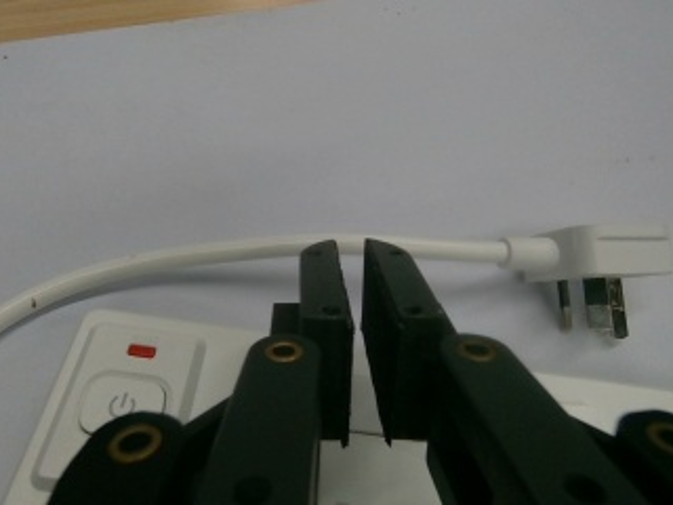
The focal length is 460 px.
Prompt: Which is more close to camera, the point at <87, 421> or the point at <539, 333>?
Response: the point at <87, 421>

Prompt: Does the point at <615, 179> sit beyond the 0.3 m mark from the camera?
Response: no

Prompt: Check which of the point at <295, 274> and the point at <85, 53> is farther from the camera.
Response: the point at <85, 53>

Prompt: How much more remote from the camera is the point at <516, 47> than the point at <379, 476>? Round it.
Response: 0.18 m

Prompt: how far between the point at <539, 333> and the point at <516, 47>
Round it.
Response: 0.19 m

